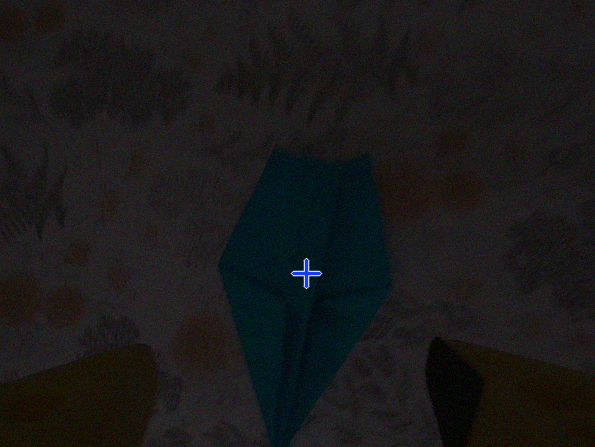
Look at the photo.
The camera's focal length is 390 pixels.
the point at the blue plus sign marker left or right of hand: Right.
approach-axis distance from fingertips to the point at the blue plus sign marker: 14 centimeters.
